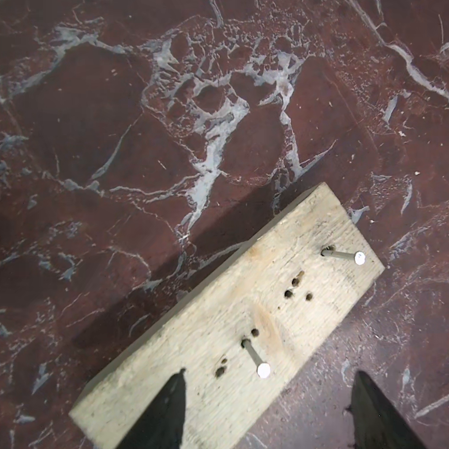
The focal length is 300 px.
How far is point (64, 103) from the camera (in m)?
0.21
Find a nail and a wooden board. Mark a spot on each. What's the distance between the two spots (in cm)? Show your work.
Nail: pixel (358, 256), depth ≈ 19.4 cm
Wooden board: pixel (238, 302), depth ≈ 18.8 cm
Difference in the image plane ≈ 8.2 cm
Depth difference = 19.4 - 18.8 = 0.6 cm
Straight-line distance = sqrt(difference in the image plane^2 + depth difference^2) = sqrt(8.2^2 + 0.6^2) = 8.2 cm
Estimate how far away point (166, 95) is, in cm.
23.1
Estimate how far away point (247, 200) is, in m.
0.24
